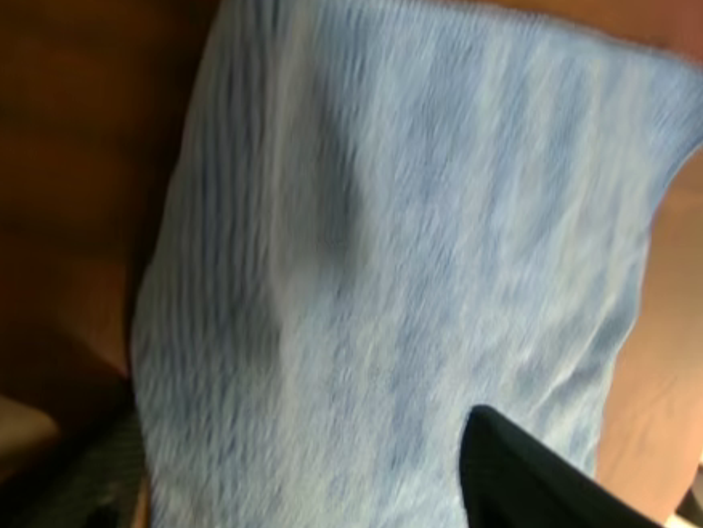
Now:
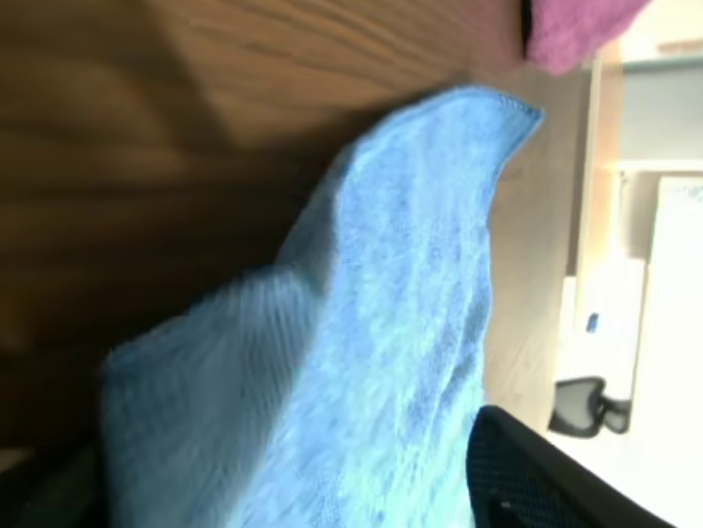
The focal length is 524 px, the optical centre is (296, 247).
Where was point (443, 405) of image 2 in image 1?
[558, 406]
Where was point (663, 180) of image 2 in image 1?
out of view
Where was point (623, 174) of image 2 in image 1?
out of view
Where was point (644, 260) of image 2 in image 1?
out of view
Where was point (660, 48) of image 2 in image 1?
out of view
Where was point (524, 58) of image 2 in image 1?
out of view
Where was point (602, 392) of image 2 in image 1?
out of view
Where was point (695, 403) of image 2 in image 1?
out of view
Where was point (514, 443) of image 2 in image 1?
on the gripper
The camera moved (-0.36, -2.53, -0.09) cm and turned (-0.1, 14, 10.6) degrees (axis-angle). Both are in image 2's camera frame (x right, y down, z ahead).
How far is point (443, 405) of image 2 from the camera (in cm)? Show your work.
Same point in image 1: (558, 406)
Lens distortion: small
Without the rotation = (558, 406) rotated by (0.1, -14, -10.6) degrees = (435, 356)
Disparity in y = 356 - 405 = -49 px
Pixels from centre = 356 - 247 = 109 px
Depth = (focal length · move down - pixels from centre · move ahead) / disparity = (524 · (-2.53) - 109 · (-0.09)) / (-49) = (-1325.72 - (-9.81)) / (-49) = -1315.91 / (-49) = 26.9 cm
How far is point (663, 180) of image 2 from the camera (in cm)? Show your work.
Same point in image 1: out of view, so can't triangulate
Depth by eye ≈ 339.1 cm
